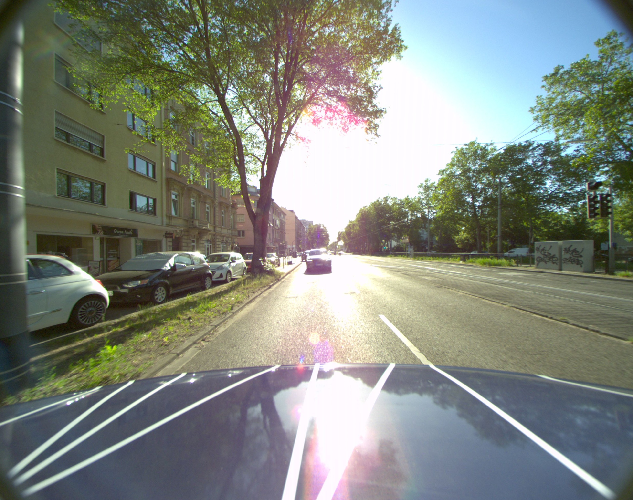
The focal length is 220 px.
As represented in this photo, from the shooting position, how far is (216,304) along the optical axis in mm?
6609

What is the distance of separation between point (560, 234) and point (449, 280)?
20.3 metres

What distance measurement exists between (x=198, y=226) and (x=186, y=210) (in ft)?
5.81

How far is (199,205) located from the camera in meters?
22.7

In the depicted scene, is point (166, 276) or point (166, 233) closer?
point (166, 276)

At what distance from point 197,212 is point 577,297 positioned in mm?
25941

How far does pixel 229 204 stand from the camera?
29.6 meters

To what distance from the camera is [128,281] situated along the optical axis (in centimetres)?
579

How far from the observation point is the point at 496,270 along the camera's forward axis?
13.9 m

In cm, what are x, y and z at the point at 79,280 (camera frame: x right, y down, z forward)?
(-476, 57, 444)

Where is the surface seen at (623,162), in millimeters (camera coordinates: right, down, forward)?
(22046, -6485, 16029)

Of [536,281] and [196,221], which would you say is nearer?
[536,281]

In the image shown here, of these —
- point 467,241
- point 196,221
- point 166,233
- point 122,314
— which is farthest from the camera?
point 467,241

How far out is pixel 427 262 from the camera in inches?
875

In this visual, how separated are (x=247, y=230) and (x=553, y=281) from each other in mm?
42358

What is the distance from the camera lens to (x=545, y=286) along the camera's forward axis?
815 cm

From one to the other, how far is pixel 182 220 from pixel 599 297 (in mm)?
24771

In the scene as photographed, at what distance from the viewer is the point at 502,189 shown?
26.8 meters

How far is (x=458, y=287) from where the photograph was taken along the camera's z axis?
27.1ft

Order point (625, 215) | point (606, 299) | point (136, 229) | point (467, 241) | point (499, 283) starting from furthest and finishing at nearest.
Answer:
point (467, 241), point (625, 215), point (136, 229), point (499, 283), point (606, 299)

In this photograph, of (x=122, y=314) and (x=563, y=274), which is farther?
(x=563, y=274)

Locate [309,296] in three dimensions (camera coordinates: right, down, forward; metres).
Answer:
(-0.31, 1.60, 8.00)

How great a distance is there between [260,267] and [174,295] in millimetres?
4754
